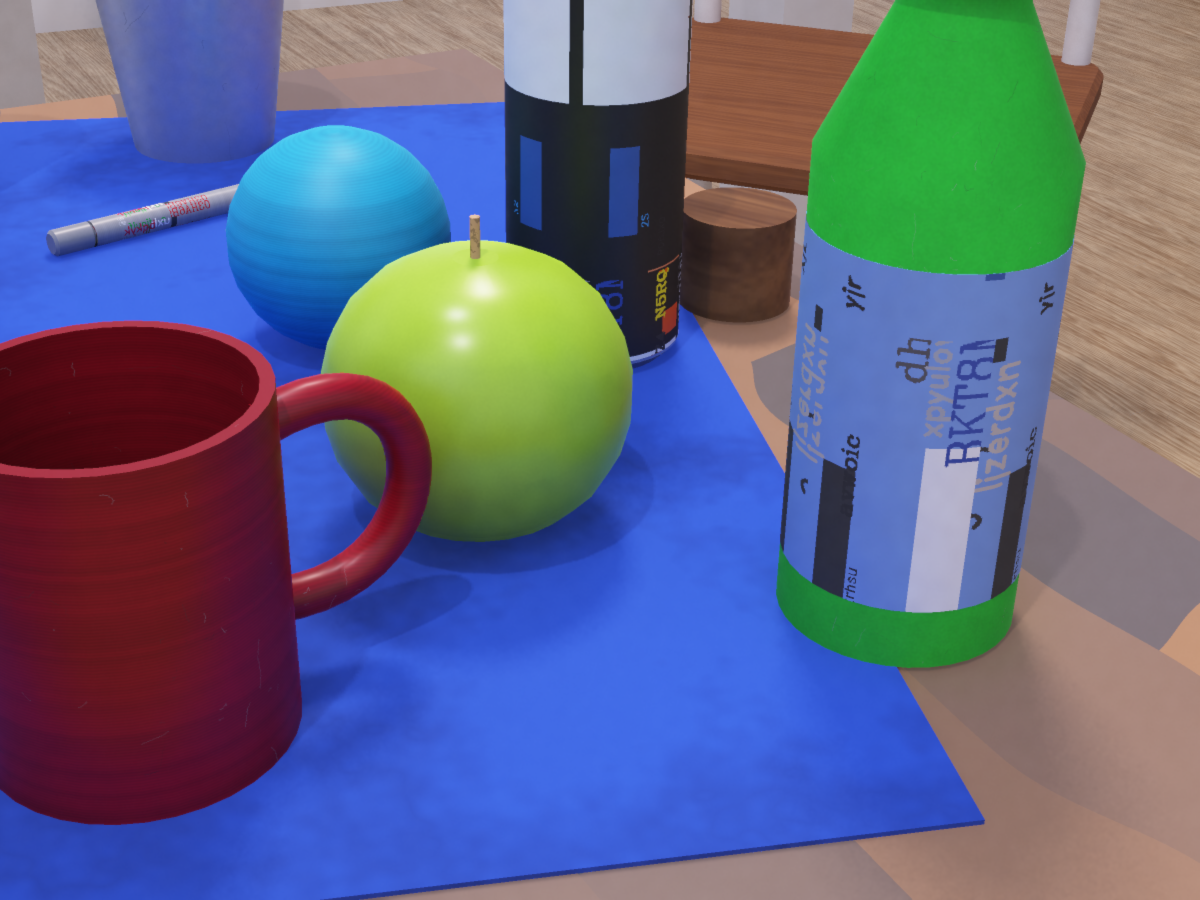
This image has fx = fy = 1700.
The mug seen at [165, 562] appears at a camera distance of 30.8 centimeters.
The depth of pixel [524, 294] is 39.3 centimeters.
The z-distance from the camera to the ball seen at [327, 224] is 47.8 centimeters.
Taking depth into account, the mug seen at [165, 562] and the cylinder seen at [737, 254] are 26.8 centimeters apart.
